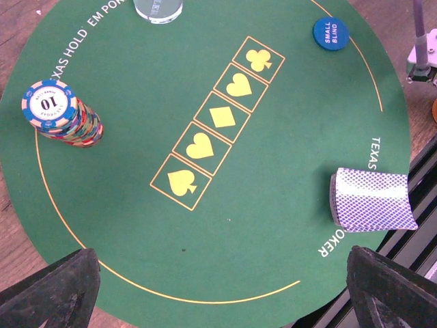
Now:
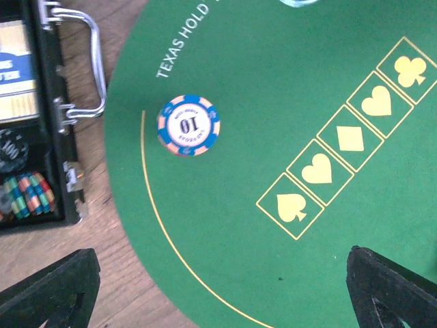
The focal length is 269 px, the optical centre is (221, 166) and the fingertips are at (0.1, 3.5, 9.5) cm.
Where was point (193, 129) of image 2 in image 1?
[53, 106]
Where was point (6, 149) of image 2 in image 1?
out of view
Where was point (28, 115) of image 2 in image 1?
out of view
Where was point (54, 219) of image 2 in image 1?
out of view
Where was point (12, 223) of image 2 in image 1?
out of view
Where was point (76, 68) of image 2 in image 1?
out of view
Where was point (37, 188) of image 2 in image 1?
out of view
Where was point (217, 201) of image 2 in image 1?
[114, 188]
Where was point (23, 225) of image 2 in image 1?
out of view
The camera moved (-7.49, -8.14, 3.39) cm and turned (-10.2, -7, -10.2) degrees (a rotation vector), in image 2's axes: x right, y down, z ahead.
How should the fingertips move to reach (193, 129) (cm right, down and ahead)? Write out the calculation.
In image 1: (53, 106)
Lens distortion: small
With the camera's turn undone = (53, 106) rotated by (10.2, 7, 10.2) degrees = (104, 32)
Disparity in y = 32 - 129 = -97 px
Pixels from centre = 32 - 166 = -134 px
Depth = (focal length * move down - pixels from centre * move ahead) / disparity = (269 * (-8.14) - (-134) * 3.39) / (-97) = (-2189.66 - (-454.26)) / (-97) = -1735.4 / (-97) = 17.9 cm
Right of the camera = (x - centre x) * depth / focal length = (193 - 221) * 17.9 / 269 = -1.9 cm
Down from the camera = (y - centre y) * depth / focal length = (129 - 166) * 17.9 / 269 = -2.5 cm
From the fingertips = (right, down, depth) - fingertips = (-1.9, -2.5, 17.9) - (0.1, 3.5, 9.5) = (-2.0, -6.0, 8.4) cm
Between the fingers? no
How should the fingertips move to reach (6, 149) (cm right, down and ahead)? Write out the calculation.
In image 1: out of view, so can't triangulate
Depth ≈ 23.9 cm
Right of the camera ≈ -19.4 cm
Down from the camera ≈ -1.5 cm
From the fingertips = (right, down, depth) - fingertips = (-19.4, -1.5, 23.9) - (0.1, 3.5, 9.5) = (-19.5, -5.0, 14.4) cm
Between the fingers? no
